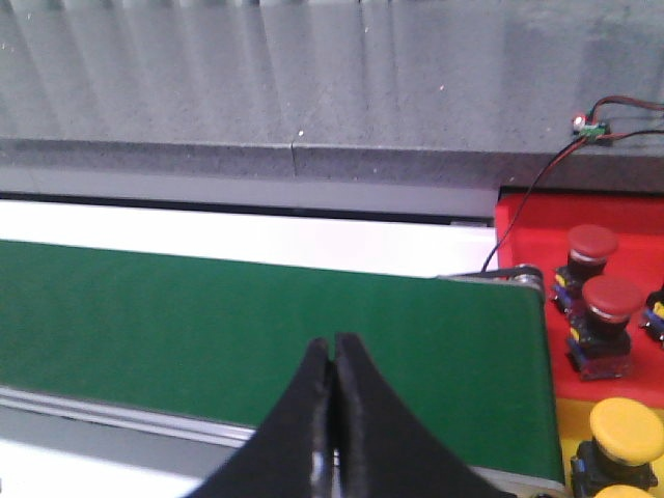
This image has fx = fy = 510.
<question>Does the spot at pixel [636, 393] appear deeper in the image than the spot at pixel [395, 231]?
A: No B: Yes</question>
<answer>A</answer>
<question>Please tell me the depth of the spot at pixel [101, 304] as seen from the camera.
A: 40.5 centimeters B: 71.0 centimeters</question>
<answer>A</answer>
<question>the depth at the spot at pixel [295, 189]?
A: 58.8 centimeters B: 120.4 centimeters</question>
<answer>A</answer>
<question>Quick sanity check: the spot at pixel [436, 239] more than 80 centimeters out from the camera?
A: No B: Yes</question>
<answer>A</answer>
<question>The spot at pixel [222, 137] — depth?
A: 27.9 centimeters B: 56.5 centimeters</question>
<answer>B</answer>
